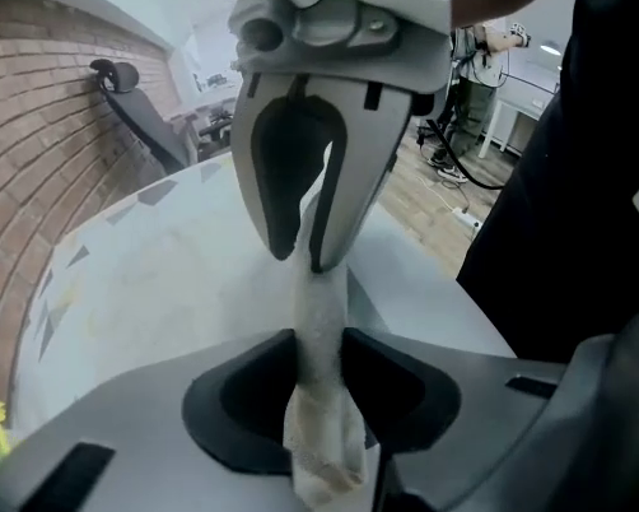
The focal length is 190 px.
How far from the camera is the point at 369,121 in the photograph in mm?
64

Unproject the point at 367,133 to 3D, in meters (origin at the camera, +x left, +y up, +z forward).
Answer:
(-0.019, 0.049, 0.066)

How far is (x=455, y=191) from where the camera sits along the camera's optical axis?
4.330 feet

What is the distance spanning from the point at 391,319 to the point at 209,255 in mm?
167

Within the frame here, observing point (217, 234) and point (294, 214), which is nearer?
point (294, 214)

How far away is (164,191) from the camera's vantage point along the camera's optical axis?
0.839 feet

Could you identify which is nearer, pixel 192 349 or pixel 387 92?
pixel 387 92

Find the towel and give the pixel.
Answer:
(325, 432)

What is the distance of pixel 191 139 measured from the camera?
89.4 centimetres

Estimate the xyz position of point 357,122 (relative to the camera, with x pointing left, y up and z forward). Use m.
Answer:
(-0.016, 0.054, 0.066)

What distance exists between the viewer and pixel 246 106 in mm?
84

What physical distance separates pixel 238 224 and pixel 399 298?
16.8cm

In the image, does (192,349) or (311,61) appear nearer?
(311,61)

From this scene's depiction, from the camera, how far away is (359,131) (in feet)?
0.22

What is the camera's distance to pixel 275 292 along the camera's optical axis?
0.476 feet

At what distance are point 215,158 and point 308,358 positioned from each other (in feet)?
1.20

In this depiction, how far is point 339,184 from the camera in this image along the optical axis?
0.08 metres

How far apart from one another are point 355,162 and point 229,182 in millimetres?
234
